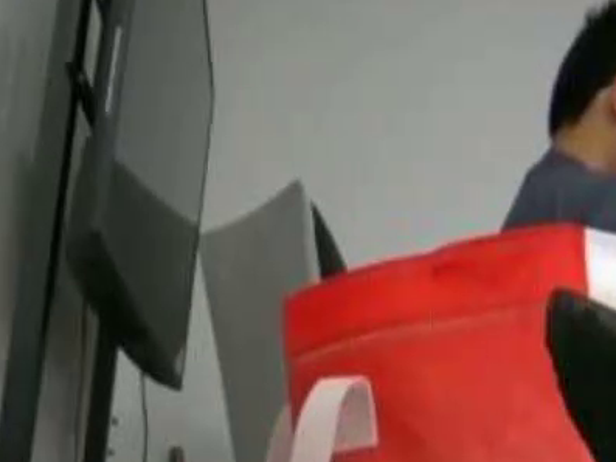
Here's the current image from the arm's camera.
how much farther pixel column 498, row 2 is than pixel column 579, row 172 (meters) ... 1.99
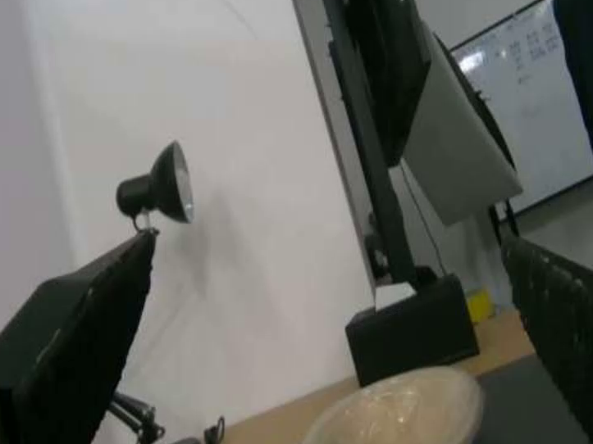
how much farther pixel column 561, row 145 is than pixel column 125, row 79 (meters) ... 1.43
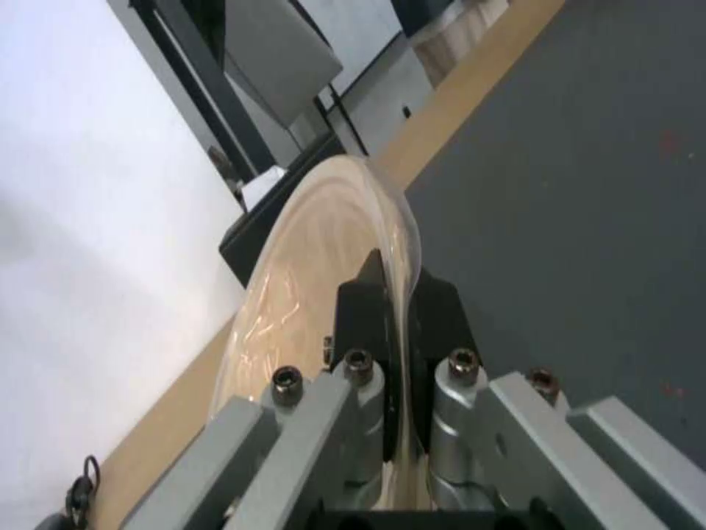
how much farther pixel column 69, row 146 is than pixel column 557, row 226 (meters) ... 0.33
